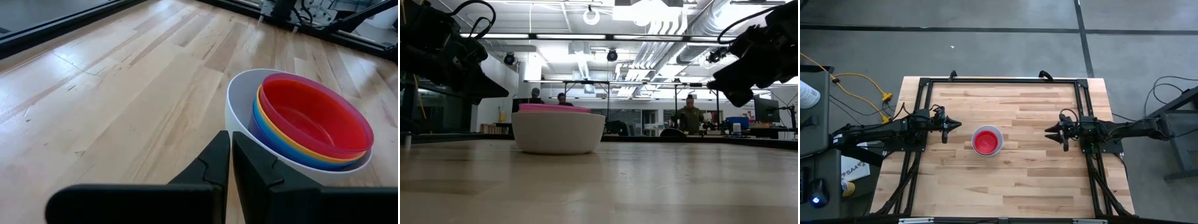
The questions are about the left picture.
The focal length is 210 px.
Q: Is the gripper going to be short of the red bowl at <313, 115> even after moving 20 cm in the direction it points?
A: Nope.
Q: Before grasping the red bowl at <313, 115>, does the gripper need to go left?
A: Nope.
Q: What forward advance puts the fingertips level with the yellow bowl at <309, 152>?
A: The yellow bowl at <309, 152>: 0.060 m.
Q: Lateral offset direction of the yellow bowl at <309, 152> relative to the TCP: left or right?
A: For the yellow bowl at <309, 152>, it's right.
